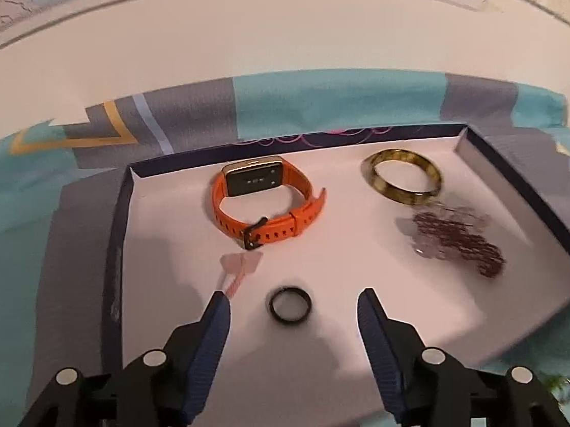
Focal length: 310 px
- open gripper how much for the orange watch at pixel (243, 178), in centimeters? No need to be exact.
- Around 7 cm across.
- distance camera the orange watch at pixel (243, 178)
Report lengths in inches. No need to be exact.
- I'd say 8 in.
